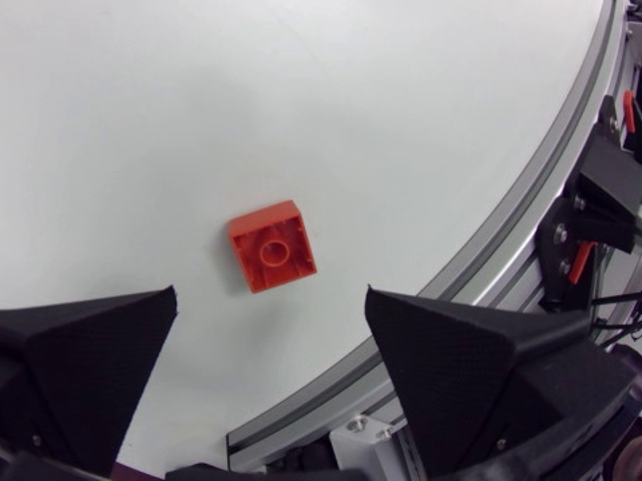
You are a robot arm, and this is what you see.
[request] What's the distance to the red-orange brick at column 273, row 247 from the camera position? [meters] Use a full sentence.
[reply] The distance between the lens and the red-orange brick at column 273, row 247 is 0.138 m.
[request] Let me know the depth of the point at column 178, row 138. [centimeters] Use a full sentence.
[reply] Along the camera's viewing axis, the point at column 178, row 138 is 12.0 cm out.
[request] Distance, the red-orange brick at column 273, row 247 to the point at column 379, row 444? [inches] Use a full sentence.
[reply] A straight line from the red-orange brick at column 273, row 247 to the point at column 379, row 444 would be 7.3 in long.
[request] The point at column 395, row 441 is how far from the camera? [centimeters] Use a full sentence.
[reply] From the lens, the point at column 395, row 441 is about 21.1 cm away.
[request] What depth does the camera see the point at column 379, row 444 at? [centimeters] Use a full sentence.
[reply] In this image, the depth of the point at column 379, row 444 is roughly 20.0 cm.
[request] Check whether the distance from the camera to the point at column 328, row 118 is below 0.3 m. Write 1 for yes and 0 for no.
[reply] 1
